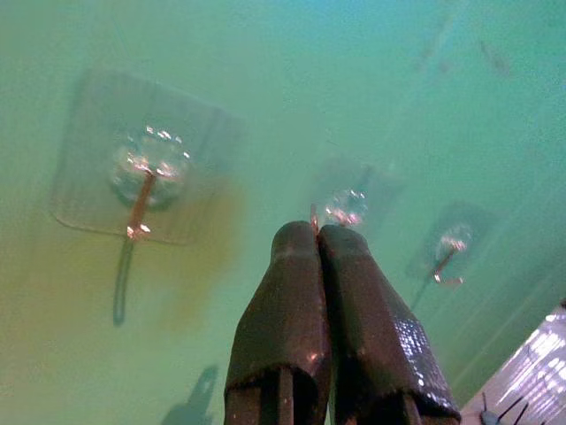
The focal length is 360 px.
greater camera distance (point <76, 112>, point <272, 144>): Point <272, 144>
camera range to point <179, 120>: 12 cm
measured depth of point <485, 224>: 24 cm
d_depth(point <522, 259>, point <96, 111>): 17 cm
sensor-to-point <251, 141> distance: 14 cm
